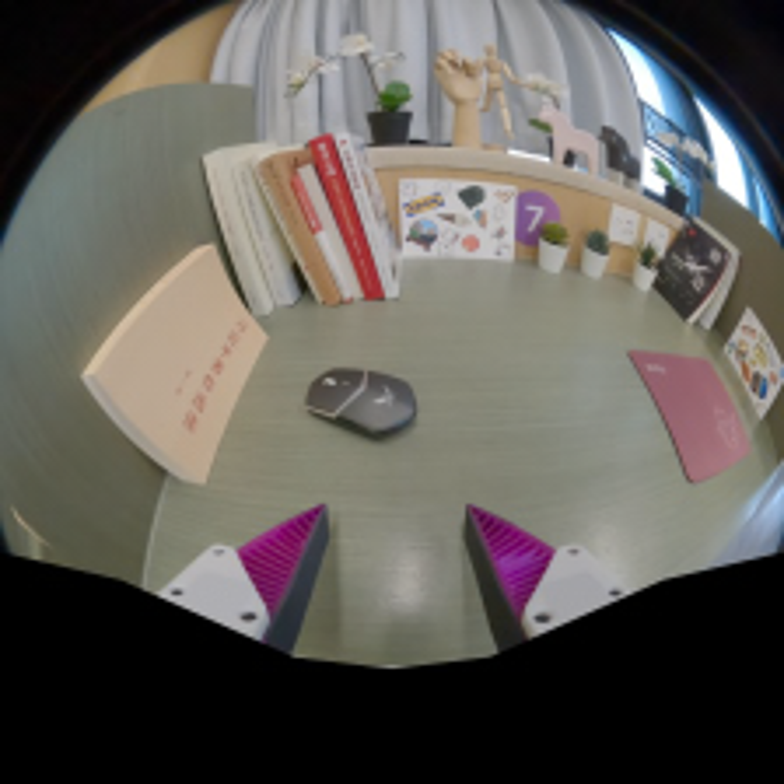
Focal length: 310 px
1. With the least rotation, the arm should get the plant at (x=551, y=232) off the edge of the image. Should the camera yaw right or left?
left
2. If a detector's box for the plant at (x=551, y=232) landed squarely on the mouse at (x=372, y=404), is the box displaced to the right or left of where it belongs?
left
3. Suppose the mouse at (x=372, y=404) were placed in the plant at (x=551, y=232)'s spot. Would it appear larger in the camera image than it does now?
no
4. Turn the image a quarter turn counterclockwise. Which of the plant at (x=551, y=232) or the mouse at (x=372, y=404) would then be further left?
the plant
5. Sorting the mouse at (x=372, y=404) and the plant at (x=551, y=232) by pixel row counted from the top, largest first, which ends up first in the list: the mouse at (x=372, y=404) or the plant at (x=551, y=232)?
the mouse
